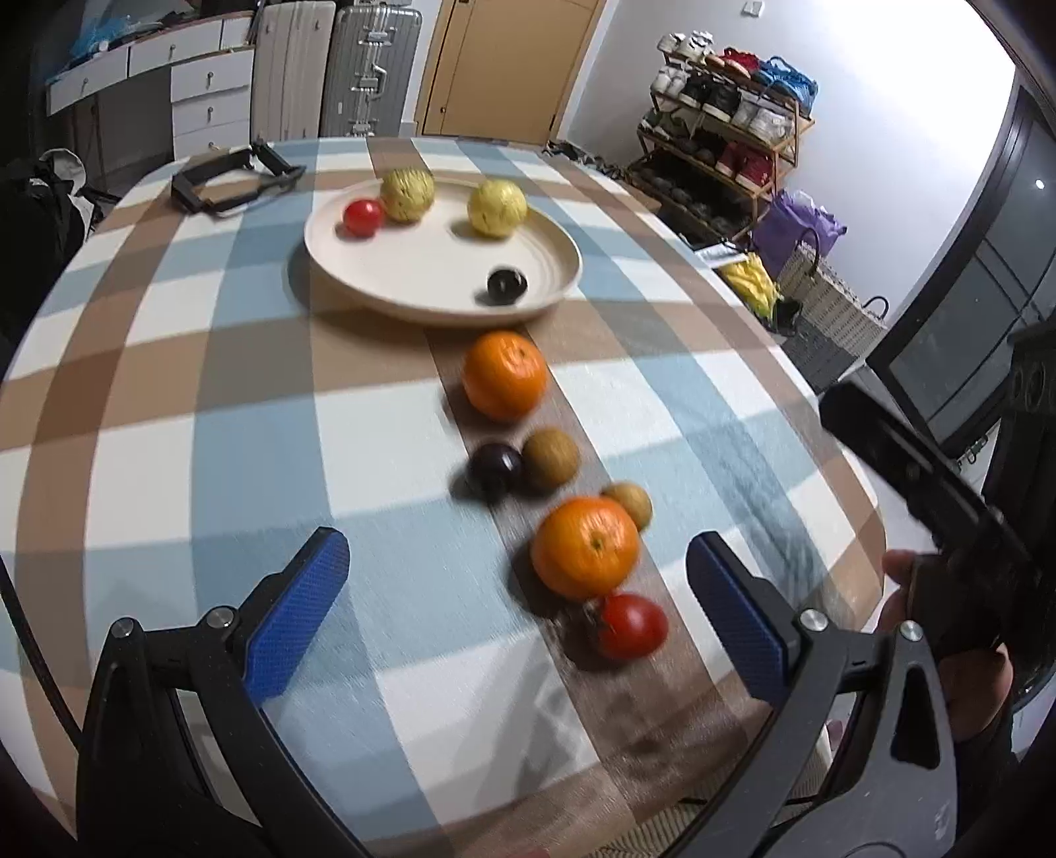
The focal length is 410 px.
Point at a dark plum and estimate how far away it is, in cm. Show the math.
Position in the image: (507, 286)
Endpoints: (486, 286), (527, 286)
Span in pixels = 527 - 486 = 41 px
Physical span ≈ 2.9 cm
Distance from the camera = focal length · physical span / span in pixels = 410 · 2.9 / 41 = 29.0 cm
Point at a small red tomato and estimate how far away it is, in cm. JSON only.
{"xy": [362, 216], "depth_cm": 28.8}
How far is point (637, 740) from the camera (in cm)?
13.1
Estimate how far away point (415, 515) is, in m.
0.18
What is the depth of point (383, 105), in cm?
151.0
